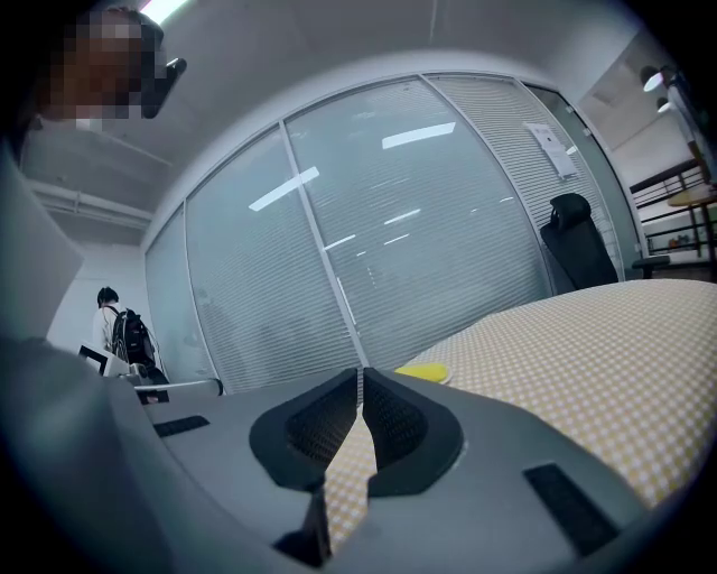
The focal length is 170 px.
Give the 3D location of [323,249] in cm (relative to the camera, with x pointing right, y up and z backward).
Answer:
(-17.3, 17.3, -79.4)

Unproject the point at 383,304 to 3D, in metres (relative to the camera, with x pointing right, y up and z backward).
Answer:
(0.110, -0.085, -0.758)

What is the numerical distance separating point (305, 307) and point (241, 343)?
511mm

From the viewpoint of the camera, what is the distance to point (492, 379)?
0.296 m

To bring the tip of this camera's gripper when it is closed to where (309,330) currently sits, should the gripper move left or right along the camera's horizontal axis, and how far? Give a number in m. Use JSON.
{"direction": "left", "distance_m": 0.240}

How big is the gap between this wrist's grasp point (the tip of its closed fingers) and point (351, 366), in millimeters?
755

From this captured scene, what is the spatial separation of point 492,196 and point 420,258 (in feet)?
1.687

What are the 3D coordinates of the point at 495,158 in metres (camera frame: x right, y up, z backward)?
(0.749, 0.697, -0.648)

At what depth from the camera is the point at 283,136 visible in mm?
841

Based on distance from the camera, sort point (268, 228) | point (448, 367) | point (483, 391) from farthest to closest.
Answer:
1. point (268, 228)
2. point (448, 367)
3. point (483, 391)

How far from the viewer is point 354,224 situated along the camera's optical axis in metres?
0.777

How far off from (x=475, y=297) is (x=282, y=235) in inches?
39.42

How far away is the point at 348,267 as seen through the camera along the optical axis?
78.2cm

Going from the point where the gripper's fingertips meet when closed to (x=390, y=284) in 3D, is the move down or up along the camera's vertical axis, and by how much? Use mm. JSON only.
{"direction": "up", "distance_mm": 59}

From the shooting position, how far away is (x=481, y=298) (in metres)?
0.686

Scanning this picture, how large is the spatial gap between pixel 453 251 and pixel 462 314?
0.951 ft

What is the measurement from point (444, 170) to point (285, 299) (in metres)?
1.044

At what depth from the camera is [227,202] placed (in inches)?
35.60

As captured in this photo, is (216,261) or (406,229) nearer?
(406,229)

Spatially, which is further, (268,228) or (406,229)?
(268,228)

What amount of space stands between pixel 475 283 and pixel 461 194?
433mm

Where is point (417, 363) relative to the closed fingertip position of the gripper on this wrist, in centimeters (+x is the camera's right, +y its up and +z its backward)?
(20.4, -21.4, -42.5)

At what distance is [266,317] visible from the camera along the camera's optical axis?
84.8cm

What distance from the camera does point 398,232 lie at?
74.6 centimetres

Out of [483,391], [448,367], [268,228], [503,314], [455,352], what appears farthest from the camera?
[268,228]

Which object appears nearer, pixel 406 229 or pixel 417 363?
pixel 417 363

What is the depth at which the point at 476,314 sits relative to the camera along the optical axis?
27.17 inches
